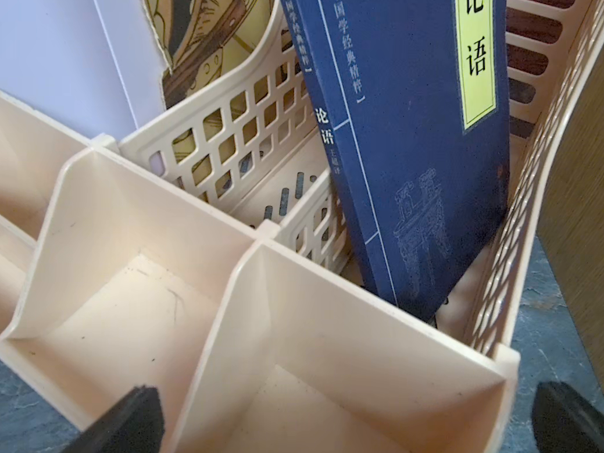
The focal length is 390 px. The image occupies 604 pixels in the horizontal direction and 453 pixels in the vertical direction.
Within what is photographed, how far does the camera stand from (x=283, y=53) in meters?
0.239

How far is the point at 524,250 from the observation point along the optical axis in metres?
0.136

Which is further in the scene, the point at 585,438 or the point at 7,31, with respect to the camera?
the point at 7,31

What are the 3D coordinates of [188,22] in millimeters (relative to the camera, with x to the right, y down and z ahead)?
(-53, -91, 185)

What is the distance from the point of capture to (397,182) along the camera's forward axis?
171mm

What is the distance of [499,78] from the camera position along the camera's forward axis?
20.0cm

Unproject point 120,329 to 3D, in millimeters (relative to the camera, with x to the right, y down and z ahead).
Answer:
(-76, 40, 183)

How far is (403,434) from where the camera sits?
0.533 feet

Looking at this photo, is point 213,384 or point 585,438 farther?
point 213,384

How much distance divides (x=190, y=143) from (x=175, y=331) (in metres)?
0.086

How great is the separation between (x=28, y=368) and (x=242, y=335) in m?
0.078

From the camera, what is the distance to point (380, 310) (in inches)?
4.57

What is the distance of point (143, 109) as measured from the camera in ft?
0.586

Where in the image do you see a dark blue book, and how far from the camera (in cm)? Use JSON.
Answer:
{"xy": [415, 77], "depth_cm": 16.3}

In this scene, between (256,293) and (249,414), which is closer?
(256,293)

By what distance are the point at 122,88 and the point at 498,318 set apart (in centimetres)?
17.0

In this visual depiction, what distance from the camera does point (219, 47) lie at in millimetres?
214

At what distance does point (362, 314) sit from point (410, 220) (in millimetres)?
74
